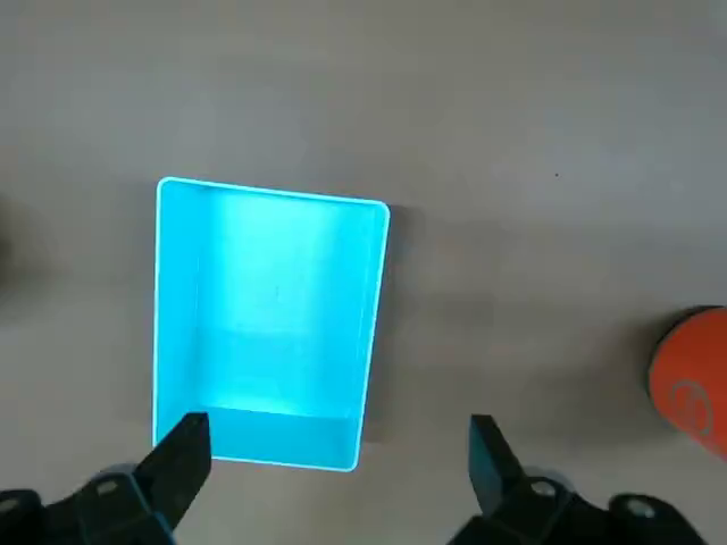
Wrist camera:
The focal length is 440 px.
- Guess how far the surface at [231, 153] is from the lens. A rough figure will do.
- about 0.54 m
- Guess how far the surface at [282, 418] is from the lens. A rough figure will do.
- about 0.60 m
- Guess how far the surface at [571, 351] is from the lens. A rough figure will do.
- about 0.61 m
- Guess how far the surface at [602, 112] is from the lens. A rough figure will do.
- about 0.54 m
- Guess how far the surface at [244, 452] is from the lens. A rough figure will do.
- about 0.54 m
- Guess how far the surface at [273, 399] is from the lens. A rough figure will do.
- about 0.61 m
